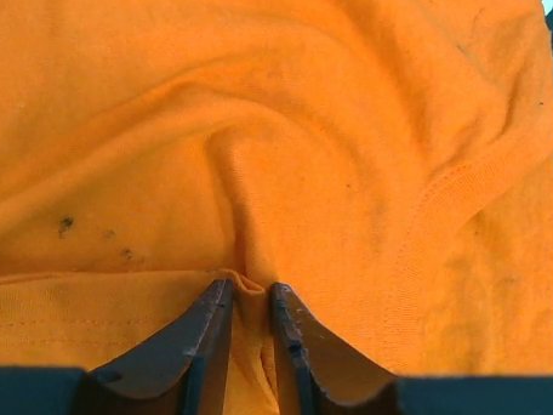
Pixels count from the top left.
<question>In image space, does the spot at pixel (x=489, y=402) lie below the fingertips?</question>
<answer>Yes.</answer>
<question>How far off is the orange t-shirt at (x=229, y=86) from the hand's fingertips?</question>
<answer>6.7 centimetres.</answer>
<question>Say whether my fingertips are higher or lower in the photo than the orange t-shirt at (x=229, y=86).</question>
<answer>Lower.</answer>
